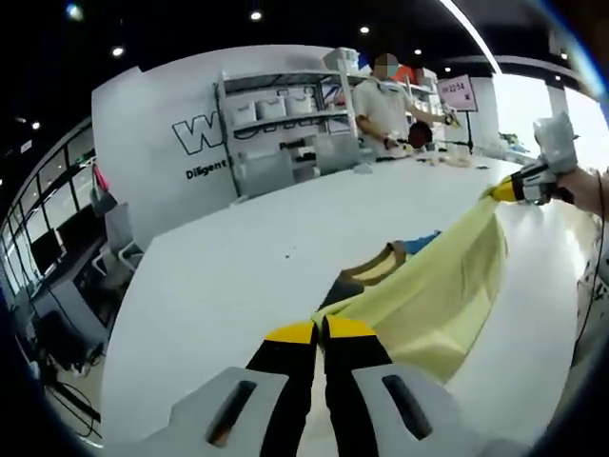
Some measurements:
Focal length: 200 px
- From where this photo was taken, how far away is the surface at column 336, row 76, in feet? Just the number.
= 7.4
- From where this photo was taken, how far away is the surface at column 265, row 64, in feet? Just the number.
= 6.9
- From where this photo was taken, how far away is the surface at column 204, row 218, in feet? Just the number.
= 2.8
